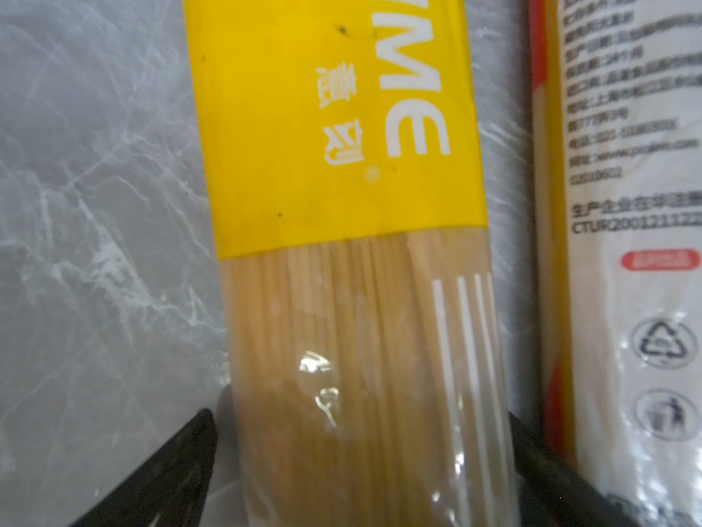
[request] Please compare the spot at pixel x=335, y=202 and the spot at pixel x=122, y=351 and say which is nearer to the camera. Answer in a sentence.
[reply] Of the spot at pixel x=335, y=202 and the spot at pixel x=122, y=351, the shallower in depth is the spot at pixel x=335, y=202.
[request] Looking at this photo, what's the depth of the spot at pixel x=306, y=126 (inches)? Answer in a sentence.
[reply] The distance from the camera to the spot at pixel x=306, y=126 is 2.7 inches.
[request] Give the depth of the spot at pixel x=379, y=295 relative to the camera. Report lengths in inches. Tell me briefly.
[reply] The spot at pixel x=379, y=295 sits 2.6 inches from the camera.
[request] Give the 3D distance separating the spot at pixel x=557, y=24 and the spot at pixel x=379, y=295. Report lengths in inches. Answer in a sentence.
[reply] distance from the spot at pixel x=557, y=24 to the spot at pixel x=379, y=295 is roughly 3.3 inches
